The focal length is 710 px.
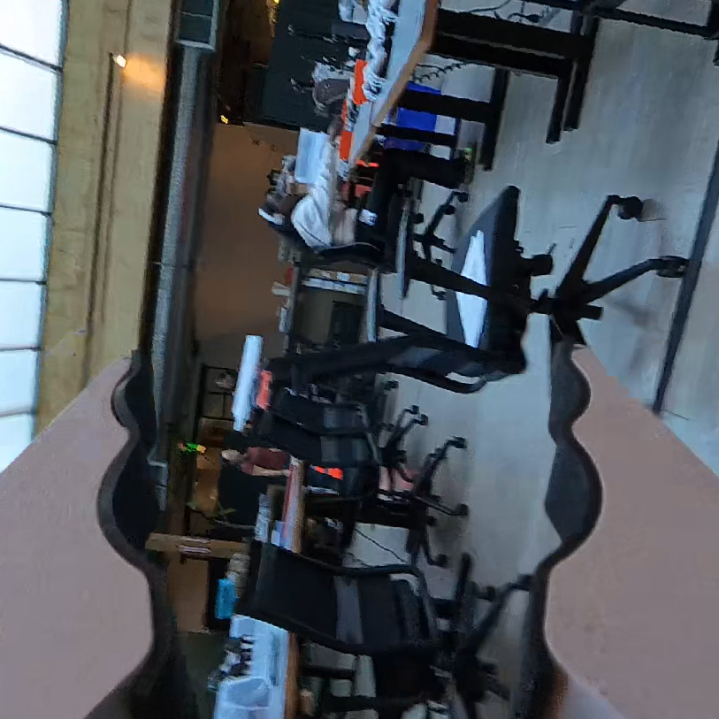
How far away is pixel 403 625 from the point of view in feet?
7.53

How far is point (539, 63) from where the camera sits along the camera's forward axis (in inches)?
112.18

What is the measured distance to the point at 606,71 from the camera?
252.5cm

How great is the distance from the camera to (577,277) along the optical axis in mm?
2047

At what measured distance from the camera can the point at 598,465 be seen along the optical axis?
97 millimetres

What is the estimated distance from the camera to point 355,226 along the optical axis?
435.5 cm

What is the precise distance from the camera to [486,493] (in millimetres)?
3126
